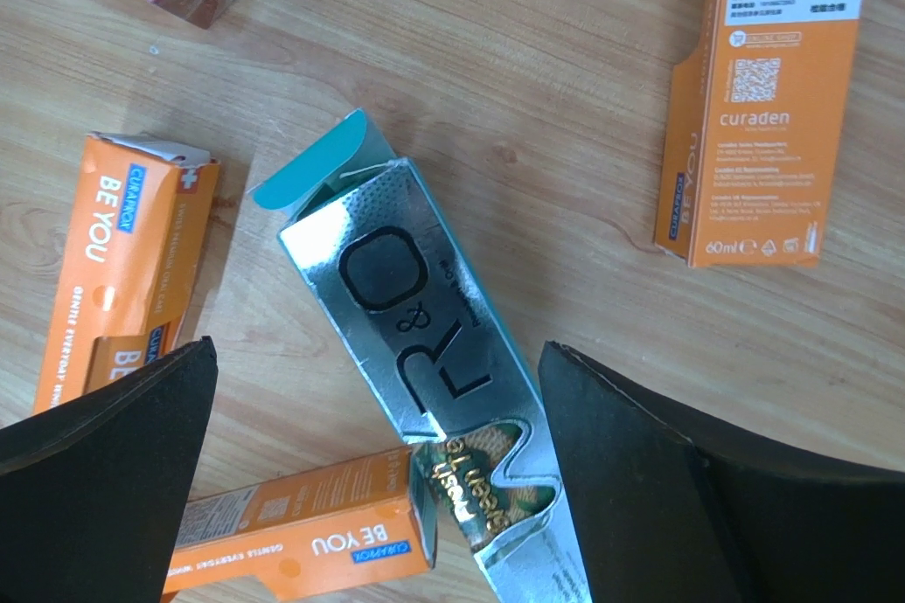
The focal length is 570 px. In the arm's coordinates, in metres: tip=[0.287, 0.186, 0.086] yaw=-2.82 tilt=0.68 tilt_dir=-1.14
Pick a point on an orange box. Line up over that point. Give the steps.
Orange box: pixel (763, 77)
Spot straight below the gripper: (384, 321)
Gap right in the image ≈ 0.108 m
Gap up in the image ≈ 0.072 m
Image right, in the arm's axes = (cos(yaw), sin(yaw)) = (cos(-2.82), sin(-2.82)) = (-0.949, -0.316)
Image up, in the arm's axes = (-sin(yaw), cos(yaw)) = (0.316, -0.949)
Move = gap right × image right + gap up × image up = 0.108 × (-0.949, -0.316) + 0.072 × (0.316, -0.949) = (-0.080, -0.102) m
New position = tip + move = (0.287, 0.186) + (-0.080, -0.102) = (0.207, 0.084) m
Distance to move = √((-0.080)² + (-0.102)²) = 0.130 m
Lined up to begin with (within 0.02 m)? 0.130 ≥ 0.02, so no
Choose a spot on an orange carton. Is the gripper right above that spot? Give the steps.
Orange carton: pixel (324, 530)
Spot straight below the gripper: (384, 321)
Gap right in the image ≈ -0.022 m
Gap up in the image ≈ -0.080 m
Image right, in the arm's axes = (cos(yaw), sin(yaw)) = (cos(-2.82), sin(-2.82)) = (-0.949, -0.316)
Image up, in the arm's axes = (-sin(yaw), cos(yaw)) = (0.316, -0.949)
Move = gap right × image right + gap up × image up = -0.022 × (-0.949, -0.316) + (-0.080) × (0.316, -0.949) = (-0.004, 0.083) m
New position = tip + move = (0.287, 0.186) + (-0.004, 0.083) = (0.283, 0.269) m
Distance to move = √((-0.004)² + 0.083²) = 0.083 m
Lined up (within 0.02 m)? 0.083 ≥ 0.02, so no
